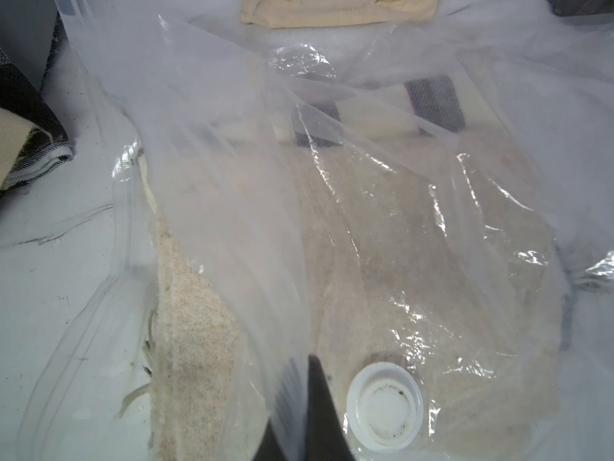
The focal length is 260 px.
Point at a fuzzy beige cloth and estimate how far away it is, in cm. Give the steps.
Position in the image: (318, 15)
Opposite edges: (240, 14), (434, 14)
Size in pixels = 434 − 240 = 194 px
Real size ≈ 23.0 cm
Distance from the camera = focal length × real size / size in pixels = 260 × 23.0 / 194 = 30.8 cm
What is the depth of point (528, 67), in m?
0.287
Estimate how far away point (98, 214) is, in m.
0.282
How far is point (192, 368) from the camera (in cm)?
20.1
